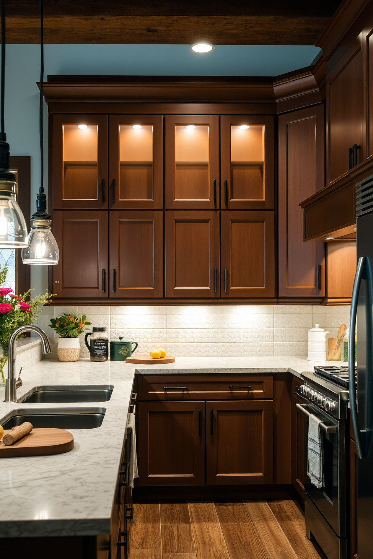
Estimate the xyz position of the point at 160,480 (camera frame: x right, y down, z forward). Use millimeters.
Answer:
(-174, 1364, 3149)

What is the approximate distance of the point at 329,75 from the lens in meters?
2.89

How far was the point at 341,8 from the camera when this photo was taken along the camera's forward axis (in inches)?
96.4

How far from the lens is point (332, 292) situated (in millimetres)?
3257

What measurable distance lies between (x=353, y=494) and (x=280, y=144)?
237cm

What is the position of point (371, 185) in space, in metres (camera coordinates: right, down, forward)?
(0.70, -0.36, 1.75)

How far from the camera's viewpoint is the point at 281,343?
3.75m

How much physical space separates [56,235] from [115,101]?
1086 mm

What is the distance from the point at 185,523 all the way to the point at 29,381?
130cm

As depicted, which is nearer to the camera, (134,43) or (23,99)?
(134,43)

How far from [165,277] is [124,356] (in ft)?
2.21

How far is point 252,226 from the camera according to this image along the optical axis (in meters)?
3.47

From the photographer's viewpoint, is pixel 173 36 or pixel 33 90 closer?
pixel 173 36

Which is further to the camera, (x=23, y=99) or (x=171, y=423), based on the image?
(x=23, y=99)

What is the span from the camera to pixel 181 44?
3.22 metres

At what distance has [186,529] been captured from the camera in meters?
2.79

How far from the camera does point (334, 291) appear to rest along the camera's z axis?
3.26 meters

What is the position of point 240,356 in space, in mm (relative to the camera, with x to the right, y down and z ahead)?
(434, 620, 3729)

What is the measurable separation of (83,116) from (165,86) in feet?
2.11

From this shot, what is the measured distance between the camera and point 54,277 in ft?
11.3

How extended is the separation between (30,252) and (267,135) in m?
2.31
